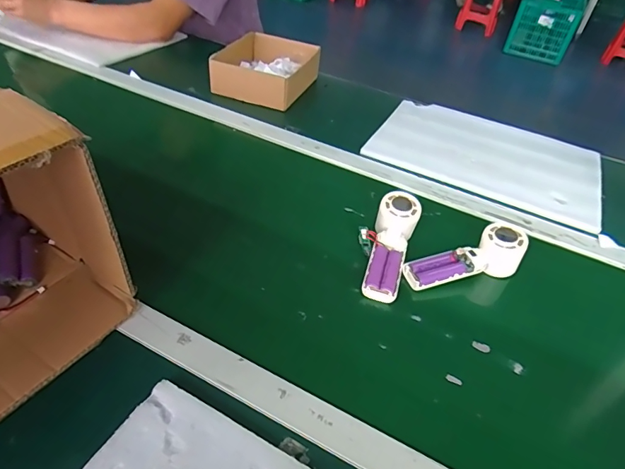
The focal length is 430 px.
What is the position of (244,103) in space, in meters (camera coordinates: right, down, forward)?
(-0.144, -0.277, 0.917)

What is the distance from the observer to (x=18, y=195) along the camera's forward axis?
1.761ft

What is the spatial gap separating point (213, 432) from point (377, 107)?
2.384 feet

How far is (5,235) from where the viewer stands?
0.52 meters

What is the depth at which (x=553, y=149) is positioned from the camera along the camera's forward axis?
85.3cm

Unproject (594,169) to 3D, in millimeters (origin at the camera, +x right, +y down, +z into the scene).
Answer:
(523, -120, 804)

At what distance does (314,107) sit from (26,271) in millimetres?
621

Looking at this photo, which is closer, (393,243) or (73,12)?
(393,243)

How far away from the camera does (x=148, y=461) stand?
0.37 metres

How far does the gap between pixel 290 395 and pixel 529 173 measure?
1.985 feet

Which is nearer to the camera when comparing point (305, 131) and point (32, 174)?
point (32, 174)

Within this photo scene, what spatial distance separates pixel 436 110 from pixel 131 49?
730mm

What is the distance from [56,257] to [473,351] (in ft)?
1.69

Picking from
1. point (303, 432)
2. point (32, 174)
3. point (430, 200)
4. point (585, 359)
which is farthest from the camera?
point (430, 200)

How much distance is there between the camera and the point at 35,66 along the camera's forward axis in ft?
3.32

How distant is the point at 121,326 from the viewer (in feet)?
1.55

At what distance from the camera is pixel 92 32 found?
105.9 centimetres

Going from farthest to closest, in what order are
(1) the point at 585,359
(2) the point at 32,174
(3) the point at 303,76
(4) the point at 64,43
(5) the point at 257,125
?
(4) the point at 64,43 → (3) the point at 303,76 → (5) the point at 257,125 → (1) the point at 585,359 → (2) the point at 32,174

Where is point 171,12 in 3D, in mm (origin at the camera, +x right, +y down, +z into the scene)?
(-347, -548, 1069)

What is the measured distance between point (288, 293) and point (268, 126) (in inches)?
15.65

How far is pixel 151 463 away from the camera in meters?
0.37

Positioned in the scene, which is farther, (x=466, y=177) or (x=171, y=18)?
(x=171, y=18)

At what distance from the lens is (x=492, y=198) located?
2.382 ft
